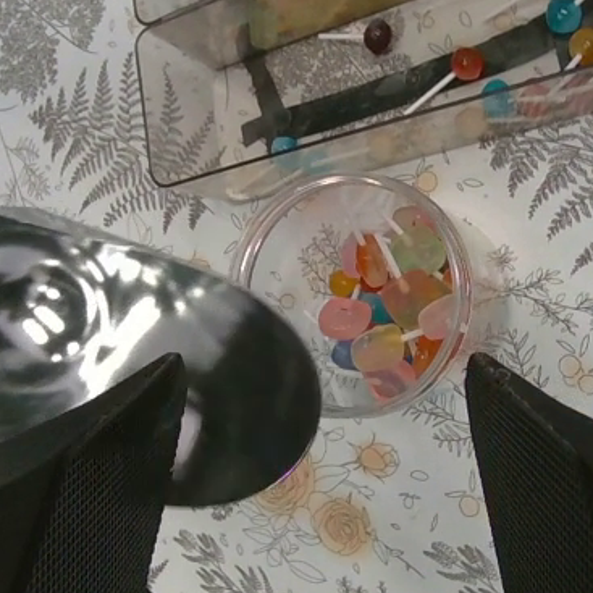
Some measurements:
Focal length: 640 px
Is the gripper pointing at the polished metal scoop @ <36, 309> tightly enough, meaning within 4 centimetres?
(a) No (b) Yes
(a) No
